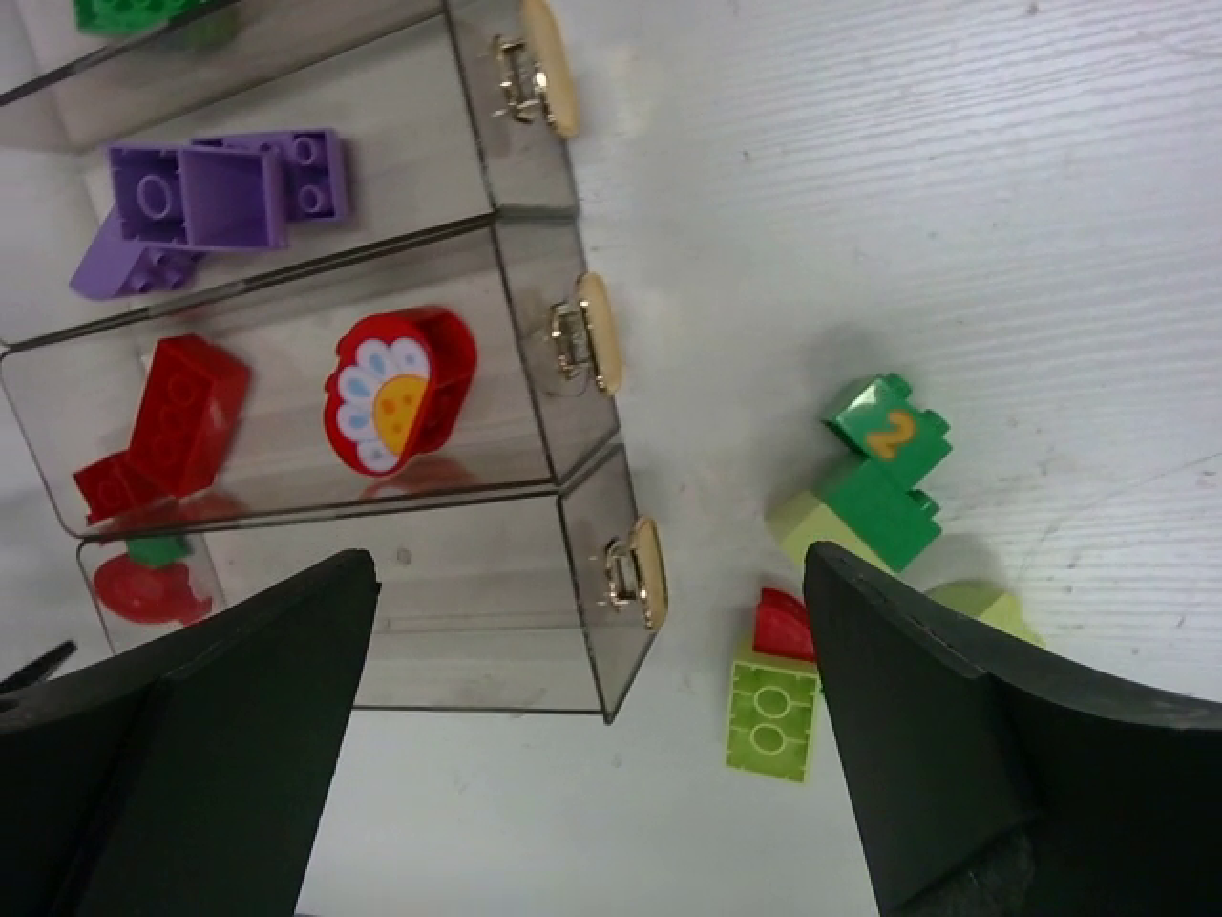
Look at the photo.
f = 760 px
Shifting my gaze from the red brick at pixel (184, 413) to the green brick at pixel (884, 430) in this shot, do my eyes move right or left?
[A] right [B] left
[A]
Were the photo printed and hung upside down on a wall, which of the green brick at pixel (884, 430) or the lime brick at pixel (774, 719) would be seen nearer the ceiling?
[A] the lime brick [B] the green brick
[A]
